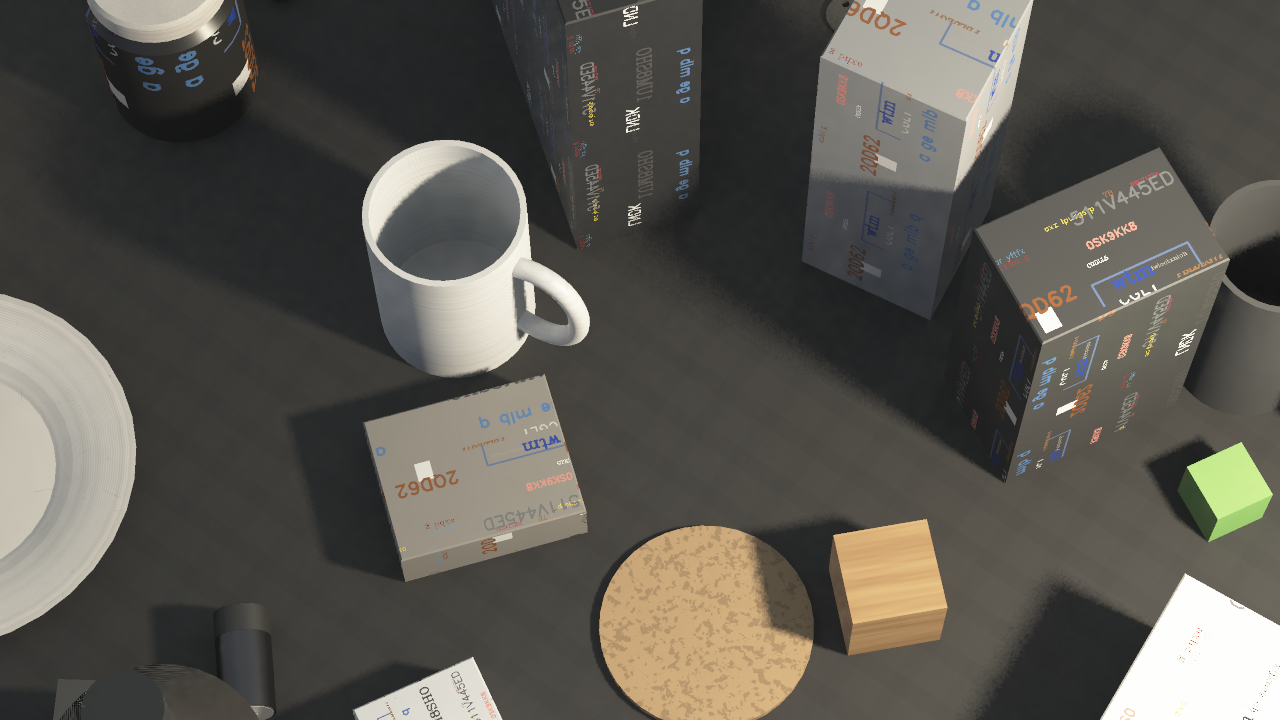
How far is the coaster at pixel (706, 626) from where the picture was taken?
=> approximately 1.44 m
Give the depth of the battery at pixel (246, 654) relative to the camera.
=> approximately 1.41 m
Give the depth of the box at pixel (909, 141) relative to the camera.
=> approximately 1.36 m
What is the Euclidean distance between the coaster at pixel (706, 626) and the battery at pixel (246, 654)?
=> approximately 0.21 m
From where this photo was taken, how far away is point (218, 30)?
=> approximately 1.47 m
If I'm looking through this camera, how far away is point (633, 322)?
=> approximately 1.51 m
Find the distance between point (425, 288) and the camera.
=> approximately 1.41 m
